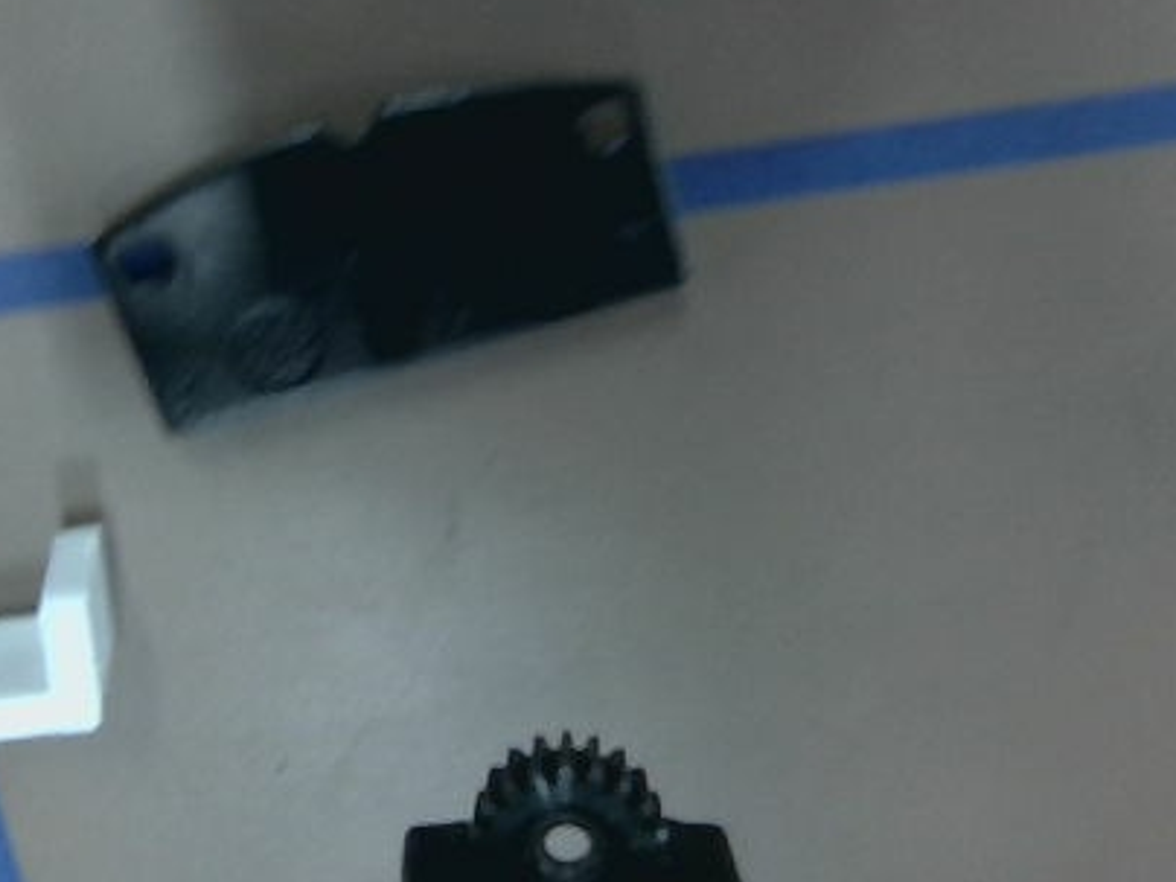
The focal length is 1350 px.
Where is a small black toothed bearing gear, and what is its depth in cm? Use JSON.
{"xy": [571, 833], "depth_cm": 14.9}
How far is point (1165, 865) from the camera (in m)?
0.286
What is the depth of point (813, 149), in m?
0.229
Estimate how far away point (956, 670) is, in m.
0.265
